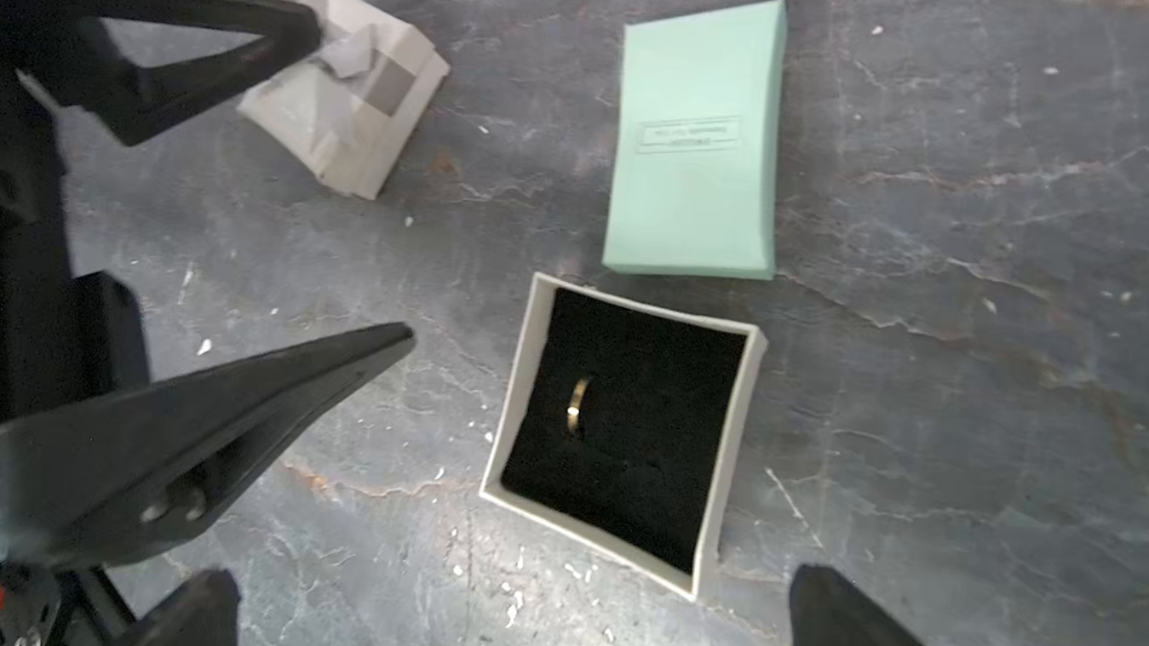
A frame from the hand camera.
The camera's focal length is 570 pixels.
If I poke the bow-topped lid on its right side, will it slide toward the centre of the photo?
no

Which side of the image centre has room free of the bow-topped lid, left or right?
right

